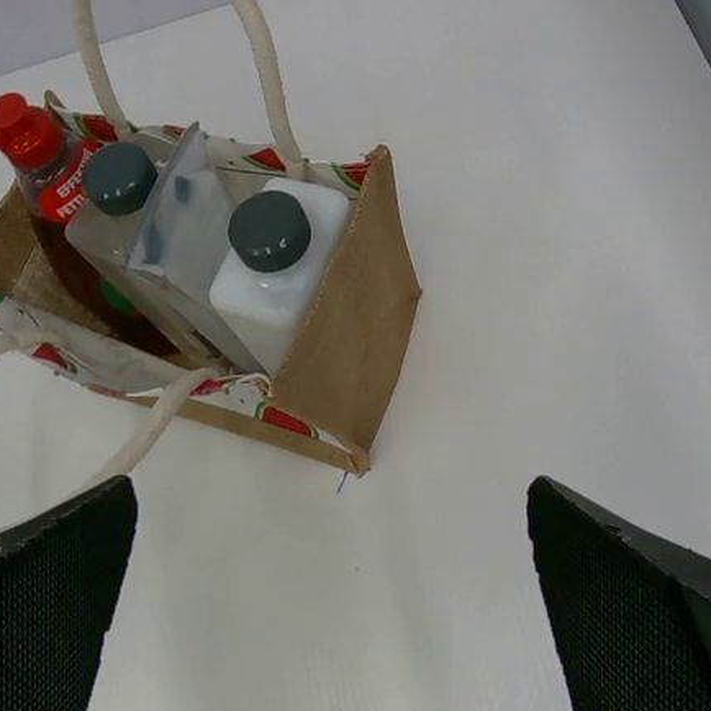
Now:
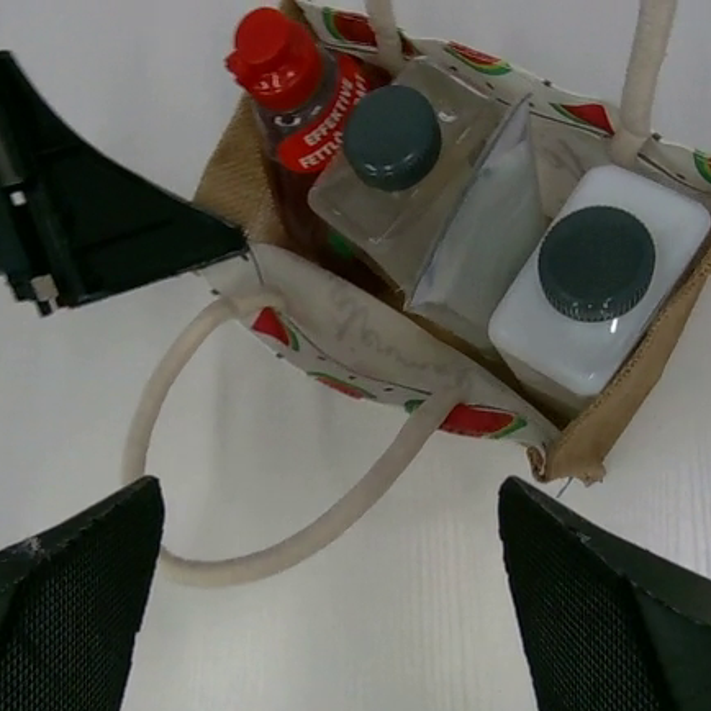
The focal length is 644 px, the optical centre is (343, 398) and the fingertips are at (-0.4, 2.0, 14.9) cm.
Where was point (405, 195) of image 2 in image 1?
[135, 215]
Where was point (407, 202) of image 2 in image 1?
[136, 219]
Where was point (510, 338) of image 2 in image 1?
[224, 299]
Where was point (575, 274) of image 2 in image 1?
[254, 233]
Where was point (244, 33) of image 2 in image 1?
out of view
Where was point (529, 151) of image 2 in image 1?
[220, 180]
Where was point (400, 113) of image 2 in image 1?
[122, 157]
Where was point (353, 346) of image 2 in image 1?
[129, 379]
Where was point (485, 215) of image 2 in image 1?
[189, 213]
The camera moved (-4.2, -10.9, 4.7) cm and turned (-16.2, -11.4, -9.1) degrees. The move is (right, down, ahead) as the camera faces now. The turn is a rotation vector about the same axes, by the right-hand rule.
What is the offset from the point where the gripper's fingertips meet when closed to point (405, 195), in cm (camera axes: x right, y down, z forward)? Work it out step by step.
Same point in image 1: (135, 215)
Lens distortion: small
Corrected for the turn = (135, 215) rotated by (16.2, 11.4, 9.1) degrees = (301, -17)
Shift in y = -17 − 195 = -212 px
Pixels from centre = -17 − 398 = -415 px
Depth = (focal length × move down − pixels from centre × move ahead) / shift = (644 × (-10.9) − (-415) × 4.7) / (-212) = (-7019.6 − (-1950.5)) / (-212) = -5069.1 / (-212) = 23.9 cm
Right of the camera = (x − centre x) × depth / focal length = (405 − 343) × 23.9 / 644 = 2.3 cm
Down from the camera = (y − centre y) × depth / focal length = (195 − 398) × 23.9 / 644 = -7.5 cm
Offset = (right, down, depth) − fingertips = (2.3, -7.5, 23.9) − (-0.4, 2.0, 14.9) = (2.7, -9.5, 9.0) cm
Between the fingers? no
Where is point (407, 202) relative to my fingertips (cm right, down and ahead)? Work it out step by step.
Same point in image 1: (136, 219)
Lens distortion: small
Corrected for the turn = (136, 219) rotated by (16.2, 11.4, 9.1) degrees = (301, -12)
Shift in y = -12 − 202 = -214 px
Pixels from centre = -12 − 398 = -410 px
Depth = (focal length × move down − pixels from centre × move ahead) / shift = (644 × (-10.9) − (-410) × 4.7) / (-214) = (-7019.6 − (-1927)) / (-214) = -5092.6 / (-214) = 23.8 cm
Right of the camera = (x − centre x) × depth / focal length = (407 − 343) × 23.8 / 644 = 2.4 cm
Down from the camera = (y − centre y) × depth / focal length = (202 − 398) × 23.8 / 644 = -7.2 cm
Offset = (right, down, depth) − fingertips = (2.4, -7.2, 23.8) − (-0.4, 2.0, 14.9) = (2.8, -9.2, 8.9) cm
Between the fingers? no
